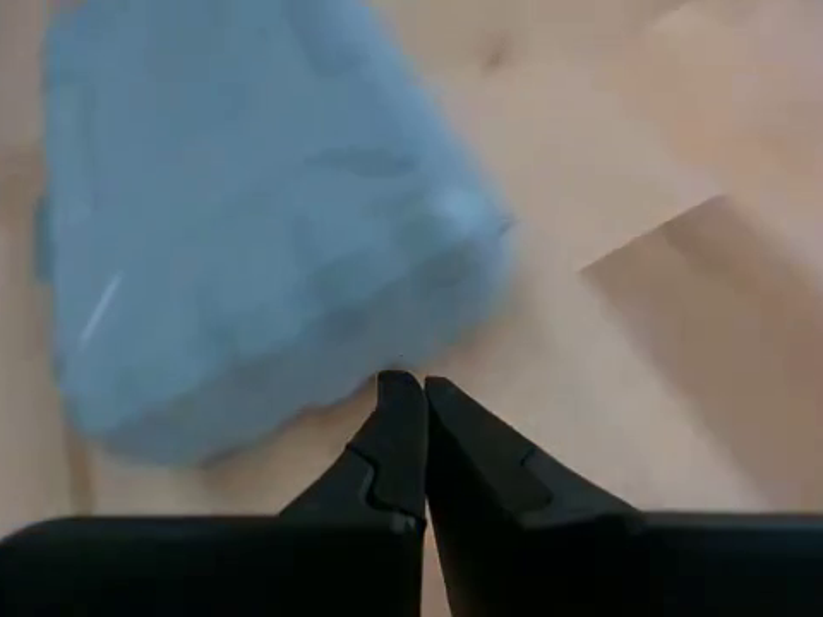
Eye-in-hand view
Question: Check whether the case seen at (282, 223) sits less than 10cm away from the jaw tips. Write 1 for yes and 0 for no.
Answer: 1

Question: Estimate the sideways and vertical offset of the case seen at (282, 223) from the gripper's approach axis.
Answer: 3.5cm left, 2.5cm up

